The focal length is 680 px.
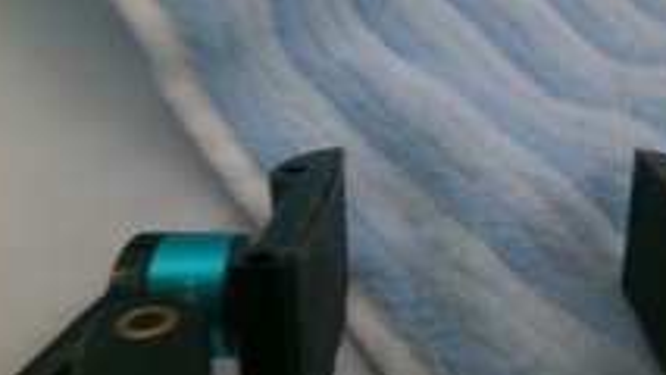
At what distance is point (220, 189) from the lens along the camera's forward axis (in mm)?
113

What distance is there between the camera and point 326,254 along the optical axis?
81 mm

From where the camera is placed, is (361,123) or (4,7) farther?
(4,7)

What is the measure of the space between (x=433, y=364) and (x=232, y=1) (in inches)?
2.51

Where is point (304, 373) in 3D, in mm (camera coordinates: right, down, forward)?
(-3, 20, 73)

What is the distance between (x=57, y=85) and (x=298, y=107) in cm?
4.8

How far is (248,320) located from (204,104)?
0.144 ft

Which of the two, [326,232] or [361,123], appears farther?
[361,123]

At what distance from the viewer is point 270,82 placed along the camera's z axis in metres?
0.110

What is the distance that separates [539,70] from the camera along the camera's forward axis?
0.403 ft

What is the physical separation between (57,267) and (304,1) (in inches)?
2.28

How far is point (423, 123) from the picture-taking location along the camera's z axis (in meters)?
0.106

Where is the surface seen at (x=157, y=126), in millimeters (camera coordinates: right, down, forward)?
(-29, -11, 121)

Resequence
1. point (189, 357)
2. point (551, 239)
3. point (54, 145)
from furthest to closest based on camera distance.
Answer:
point (54, 145)
point (551, 239)
point (189, 357)

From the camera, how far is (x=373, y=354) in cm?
10.3

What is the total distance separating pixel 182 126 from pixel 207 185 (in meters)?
0.010

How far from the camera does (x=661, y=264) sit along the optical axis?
0.084 meters

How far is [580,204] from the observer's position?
0.098 metres

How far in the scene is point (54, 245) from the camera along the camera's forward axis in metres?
0.114

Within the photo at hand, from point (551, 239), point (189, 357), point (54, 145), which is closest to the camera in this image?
point (189, 357)

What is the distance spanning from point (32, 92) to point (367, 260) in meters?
0.071

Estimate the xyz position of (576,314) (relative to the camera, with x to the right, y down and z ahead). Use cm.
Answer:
(3.4, 1.8, 9.2)

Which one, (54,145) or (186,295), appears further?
(54,145)
